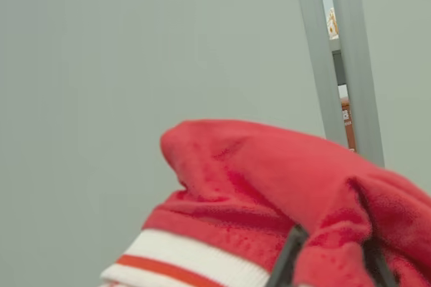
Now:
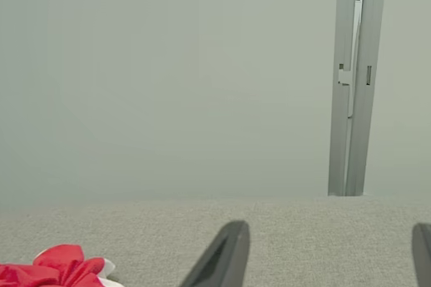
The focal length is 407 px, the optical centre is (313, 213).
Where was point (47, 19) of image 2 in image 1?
out of view
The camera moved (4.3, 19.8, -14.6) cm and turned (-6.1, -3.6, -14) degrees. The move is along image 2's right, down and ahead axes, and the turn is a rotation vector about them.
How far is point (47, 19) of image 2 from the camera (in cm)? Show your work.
In image 1: out of view, so can't triangulate
Depth ≈ 66.2 cm
